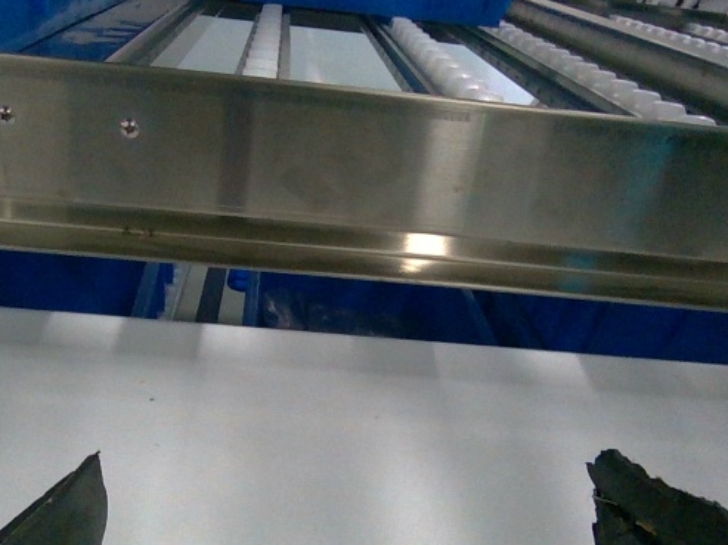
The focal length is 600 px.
How far must the end effector move forward until its tips are level with the shiny steel rail located at column 172, row 154 in millimeters? Digits only. -> 218
Where do I need to move, side to side and up and down, to be pointing at the shiny steel rail located at column 172, row 154 in millimeters? Digits only. Use signs: + is right and up. -> -65, 9
